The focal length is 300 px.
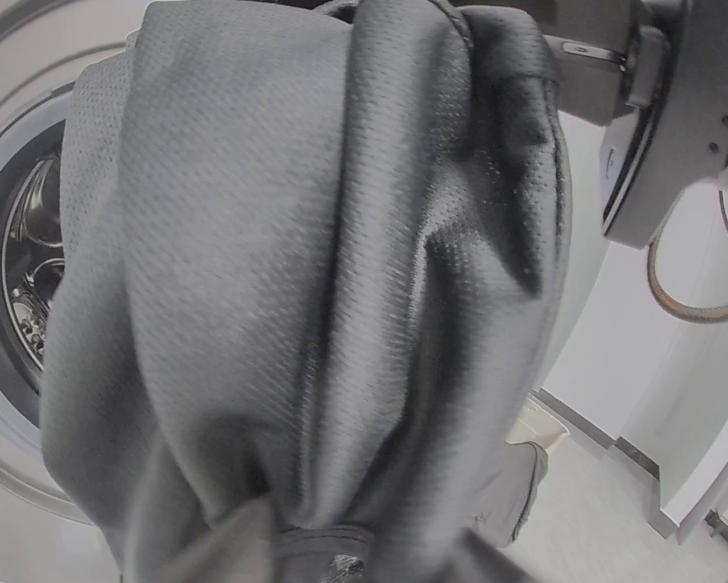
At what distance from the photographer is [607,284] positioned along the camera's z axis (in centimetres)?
188.4

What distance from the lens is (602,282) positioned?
1921 millimetres

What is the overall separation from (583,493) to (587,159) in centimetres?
167.0

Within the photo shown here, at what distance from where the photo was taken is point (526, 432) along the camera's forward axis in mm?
711

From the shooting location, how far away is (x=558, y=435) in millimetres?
621

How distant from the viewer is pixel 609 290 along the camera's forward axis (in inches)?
73.54

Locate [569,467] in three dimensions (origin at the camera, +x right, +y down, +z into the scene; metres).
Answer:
(1.052, 0.832, 1.147)

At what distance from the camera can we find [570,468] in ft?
3.756

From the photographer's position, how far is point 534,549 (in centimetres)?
58.6

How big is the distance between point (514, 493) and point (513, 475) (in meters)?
0.042

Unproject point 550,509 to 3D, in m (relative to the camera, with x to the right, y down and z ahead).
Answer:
(0.702, 0.755, 0.794)

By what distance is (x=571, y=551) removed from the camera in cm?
60.1

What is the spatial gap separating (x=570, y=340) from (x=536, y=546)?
1826 mm

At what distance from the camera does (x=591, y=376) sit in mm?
1839

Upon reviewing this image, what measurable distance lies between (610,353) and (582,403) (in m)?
0.425

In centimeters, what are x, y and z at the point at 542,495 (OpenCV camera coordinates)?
(70.1, 73.9, 86.0)

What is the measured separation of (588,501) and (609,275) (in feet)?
5.437
